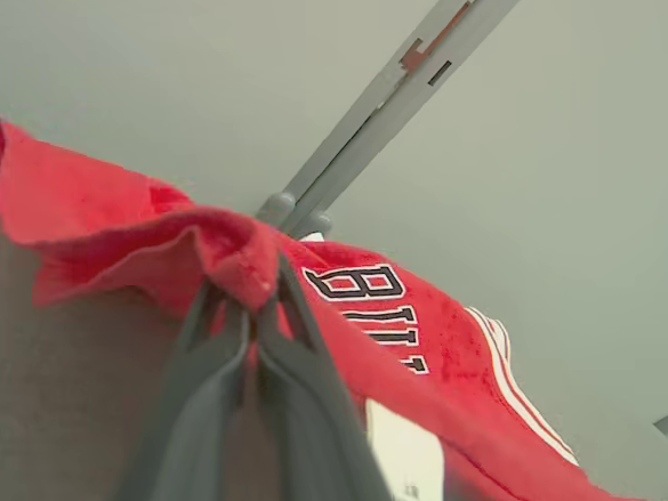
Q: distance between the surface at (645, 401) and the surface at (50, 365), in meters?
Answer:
1.315 m
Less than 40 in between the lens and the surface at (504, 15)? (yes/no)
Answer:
yes
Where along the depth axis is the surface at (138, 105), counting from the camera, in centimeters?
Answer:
About 63.9 cm.
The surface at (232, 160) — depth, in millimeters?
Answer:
Roughly 719 mm from the viewpoint.
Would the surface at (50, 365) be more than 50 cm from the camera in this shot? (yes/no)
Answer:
no
